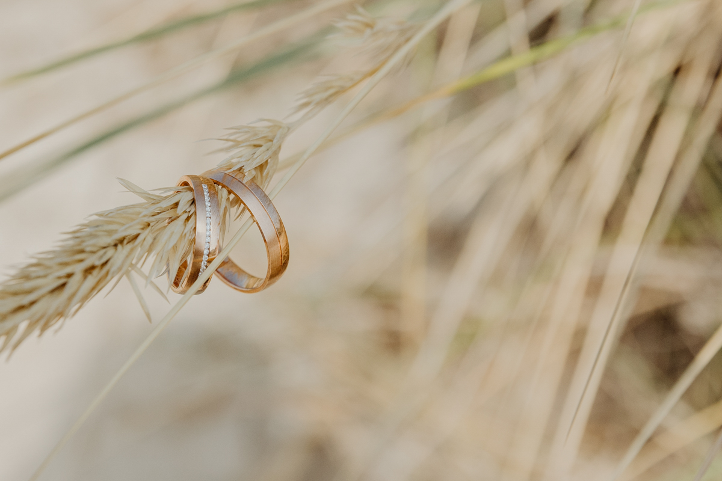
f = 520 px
Camera-to-row of small diamonds range? Roughly is fine.
-> 3 inches.
Where along the depth axis is the wedding ring at pixel (267,232), counting from the camera?
A: 3 inches
B: 4 inches
C: 6 inches
-> B
What is the distance between the camera and the pair of rings?
A: 13 inches
B: 7 inches
C: 3 inches
D: 25 inches
-> C
Camera distance of the point at (390,29)?
A: 4 inches
B: 2 inches
-> A
From the camera, how far is the point at (156,242)?
A: 5 inches
B: 3 inches
-> B
depth from camera for the point at (91,250)
A: 3 inches
B: 6 inches
C: 29 inches
D: 13 inches
-> A
